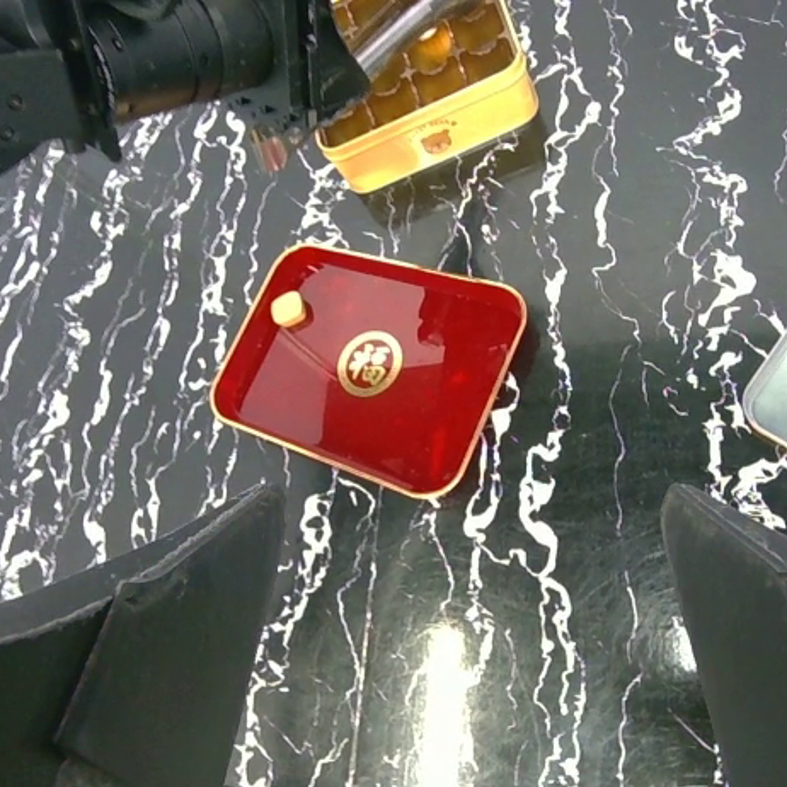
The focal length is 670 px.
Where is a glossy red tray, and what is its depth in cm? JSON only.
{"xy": [372, 373], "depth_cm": 52.4}
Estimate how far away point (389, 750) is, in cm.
42.7
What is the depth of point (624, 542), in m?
0.42
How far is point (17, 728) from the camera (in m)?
0.06
